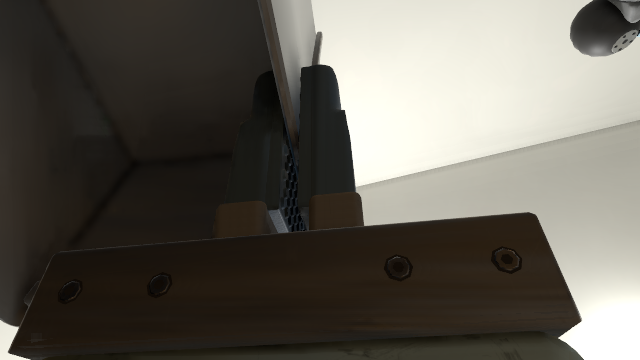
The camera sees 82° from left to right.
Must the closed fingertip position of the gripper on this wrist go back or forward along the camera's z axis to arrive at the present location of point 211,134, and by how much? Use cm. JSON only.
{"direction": "forward", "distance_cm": 11.2}

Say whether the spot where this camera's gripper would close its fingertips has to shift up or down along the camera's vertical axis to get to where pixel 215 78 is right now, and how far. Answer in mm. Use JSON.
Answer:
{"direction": "up", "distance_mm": 36}

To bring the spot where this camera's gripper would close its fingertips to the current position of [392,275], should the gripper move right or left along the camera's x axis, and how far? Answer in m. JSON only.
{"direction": "right", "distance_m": 0.018}

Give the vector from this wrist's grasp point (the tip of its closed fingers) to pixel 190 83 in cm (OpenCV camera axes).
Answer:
(-7.2, -3.4, 9.1)

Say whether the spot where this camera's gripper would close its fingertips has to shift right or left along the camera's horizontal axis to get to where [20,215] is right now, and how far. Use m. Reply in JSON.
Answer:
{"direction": "left", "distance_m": 0.137}

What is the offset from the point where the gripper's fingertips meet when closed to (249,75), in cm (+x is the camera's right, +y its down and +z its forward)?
(-3.6, -3.7, 8.6)

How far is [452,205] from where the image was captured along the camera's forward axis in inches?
97.75

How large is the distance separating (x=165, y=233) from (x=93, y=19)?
12.3 cm

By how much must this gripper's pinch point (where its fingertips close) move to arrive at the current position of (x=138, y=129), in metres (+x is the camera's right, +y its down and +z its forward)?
(-0.114, -0.009, 0.112)

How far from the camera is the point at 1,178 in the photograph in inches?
6.54

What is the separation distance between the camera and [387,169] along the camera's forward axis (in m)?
2.57

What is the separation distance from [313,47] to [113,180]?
6.25 inches

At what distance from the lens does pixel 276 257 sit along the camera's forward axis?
2.64 inches

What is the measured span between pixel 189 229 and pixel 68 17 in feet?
0.43

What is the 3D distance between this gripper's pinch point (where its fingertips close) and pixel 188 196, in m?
0.12

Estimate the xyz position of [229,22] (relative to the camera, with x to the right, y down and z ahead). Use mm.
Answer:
(-49, -85, 197)

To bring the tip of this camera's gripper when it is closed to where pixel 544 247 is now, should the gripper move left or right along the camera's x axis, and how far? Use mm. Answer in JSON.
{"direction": "right", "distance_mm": 43}

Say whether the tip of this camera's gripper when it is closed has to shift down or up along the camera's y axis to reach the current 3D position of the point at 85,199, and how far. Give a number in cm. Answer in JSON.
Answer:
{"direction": "down", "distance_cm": 3.5}

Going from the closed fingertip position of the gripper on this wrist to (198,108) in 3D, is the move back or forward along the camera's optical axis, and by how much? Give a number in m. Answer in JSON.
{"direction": "forward", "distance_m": 0.101}

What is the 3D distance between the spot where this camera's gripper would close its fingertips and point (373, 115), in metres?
2.03
